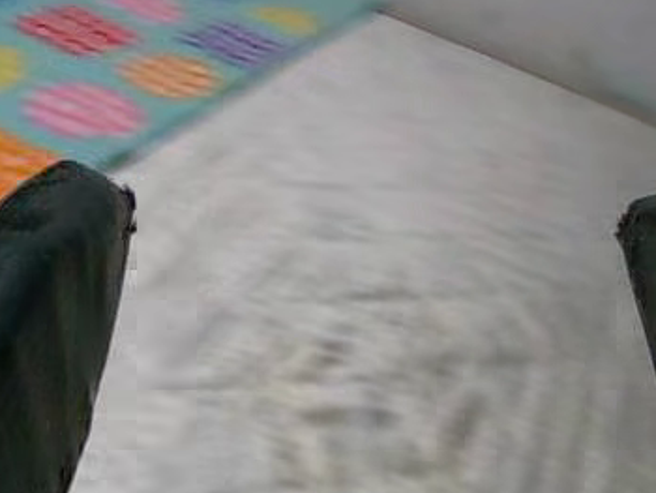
The estimated depth of the point at (90, 90) from the camera is 87.6 cm.
The estimated depth of the point at (362, 383) from the camera is 63.4 cm.
The estimated depth of the point at (255, 197) from the camera is 80.0 cm.
The estimated depth of the point at (190, 445) from the camera is 54.1 cm.
The estimated depth of the point at (265, 141) from the camera is 89.7 cm.
The estimated depth of the point at (280, 492) from the camera is 53.1 cm.
Seen from the camera, the point at (355, 379) lies at a depth of 63.3 cm.
Between the point at (190, 445) and the point at (362, 383), the distance is 15.6 cm.
